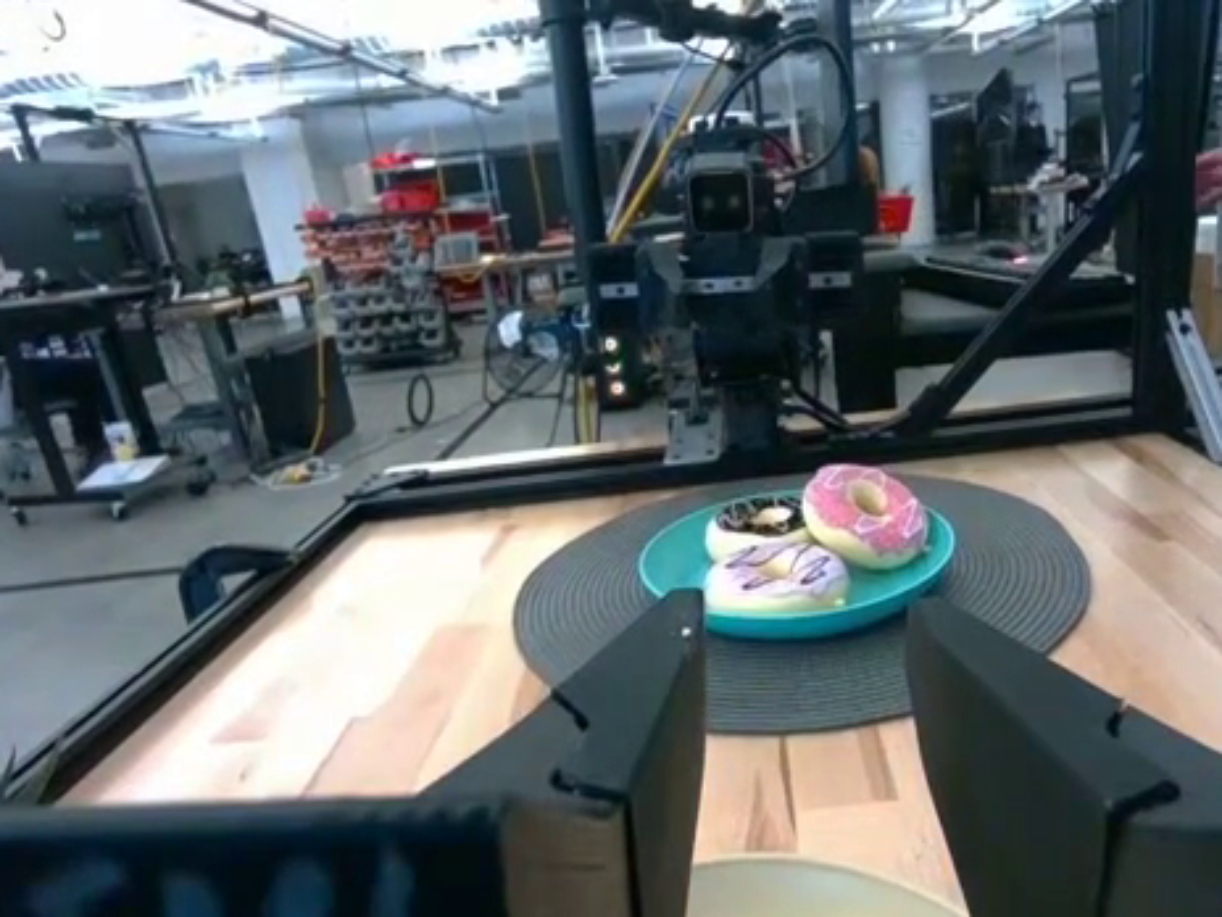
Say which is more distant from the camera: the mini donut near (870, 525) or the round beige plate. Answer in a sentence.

The mini donut, it's more distant.

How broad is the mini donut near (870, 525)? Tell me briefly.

roughly 0.072m

